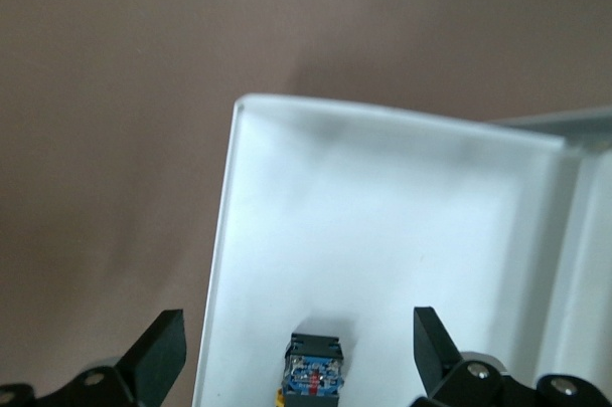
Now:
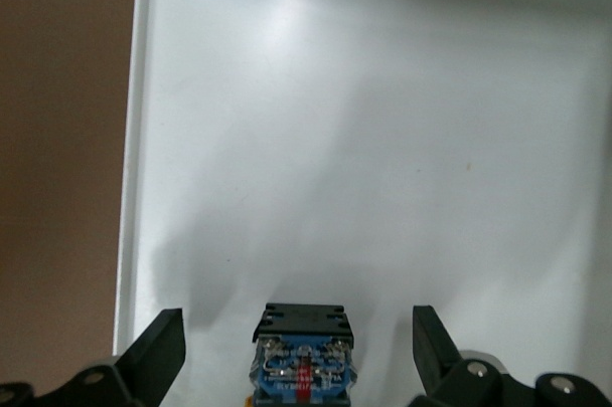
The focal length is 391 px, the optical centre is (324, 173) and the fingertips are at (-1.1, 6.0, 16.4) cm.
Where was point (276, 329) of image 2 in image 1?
[300, 352]
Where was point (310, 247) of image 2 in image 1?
[321, 301]
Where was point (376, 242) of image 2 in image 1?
[362, 300]
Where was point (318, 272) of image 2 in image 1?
[325, 316]
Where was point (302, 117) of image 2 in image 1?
[321, 223]
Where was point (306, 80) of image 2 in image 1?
[325, 201]
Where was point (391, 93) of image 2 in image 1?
[376, 211]
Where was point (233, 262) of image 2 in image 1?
[273, 307]
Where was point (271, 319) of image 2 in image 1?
[296, 345]
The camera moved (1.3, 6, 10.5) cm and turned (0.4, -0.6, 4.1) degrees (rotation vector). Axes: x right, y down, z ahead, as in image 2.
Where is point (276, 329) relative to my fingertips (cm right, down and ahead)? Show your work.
In image 1: (300, 352)
Lens distortion: small
With the camera's turn undone = (300, 352) rotated by (-0.4, 0.6, -4.1) degrees = (317, 356)
Shift in x = 317 - 276 = 41 px
Pixels from centre = 317 - 324 = -7 px
Depth = (focal length × move right - pixels from centre × move ahead) / shift = (391 × 1.3 - (-7) × 10.5) / 41 = (508.3 - (-73.5)) / 41 = 581.8 / 41 = 14.2 cm
Right of the camera = (x - centre x) × depth / focal length = (276 - 324) × 14.2 / 391 = -1.7 cm
Down from the camera = (y - centre y) × depth / focal length = (329 - 173) × 14.2 / 391 = 5.7 cm
Offset = (right, down, depth) - fingertips = (-1.7, 5.7, 14.2) - (-1.1, 6.0, 16.4) = (-0.6, -0.3, -2.2) cm
Between the fingers? yes
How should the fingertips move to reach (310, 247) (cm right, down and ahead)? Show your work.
In image 1: (321, 301)
Lens distortion: small
With the camera's turn undone = (321, 301) rotated by (-0.4, 0.6, -4.1) degrees = (334, 304)
Shift in y = 304 - 247 = 57 px
Pixels from centre = 304 - 173 = 131 px
Depth = (focal length × move down - pixels from centre × move ahead) / shift = (391 × 6 - 131 × 10.5) / 57 = (2346 - 1375.5) / 57 = 970.5 / 57 = 17.0 cm
Right of the camera = (x - centre x) × depth / focal length = (310 - 324) × 17.0 / 391 = -0.6 cm
Down from the camera = (y - centre y) × depth / focal length = (247 - 173) × 17.0 / 391 = 3.2 cm
Offset = (right, down, depth) - fingertips = (-0.6, 3.2, 17.0) - (-1.1, 6.0, 16.4) = (0.5, -2.8, 0.6) cm
Between the fingers? no
